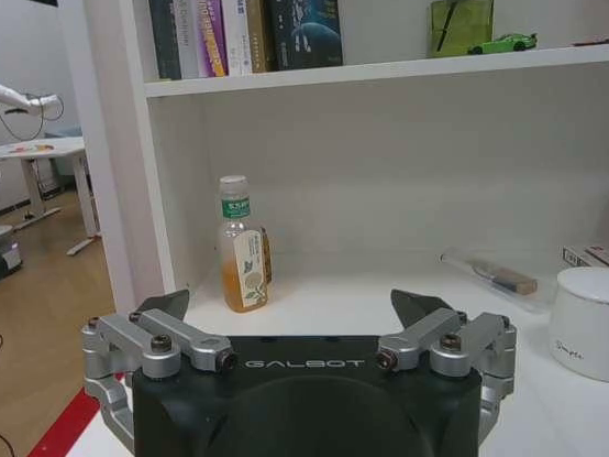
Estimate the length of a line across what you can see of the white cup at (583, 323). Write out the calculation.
Real size ~ 11.6 cm
Edge pixels: (583, 267), (583, 376)
Apparent size = 376 - 267 = 109 px
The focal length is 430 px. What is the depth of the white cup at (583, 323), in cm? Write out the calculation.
Depth = focal length * real size / apparent size = 430 * 11.6 / 109 = 45.8 cm
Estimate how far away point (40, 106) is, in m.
2.750
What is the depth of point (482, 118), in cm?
72.0
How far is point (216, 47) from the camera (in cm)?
59.3
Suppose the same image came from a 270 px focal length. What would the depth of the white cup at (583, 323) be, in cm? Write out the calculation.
Depth = focal length * real size / apparent size = 270 * 11.6 / 109 = 28.7 cm
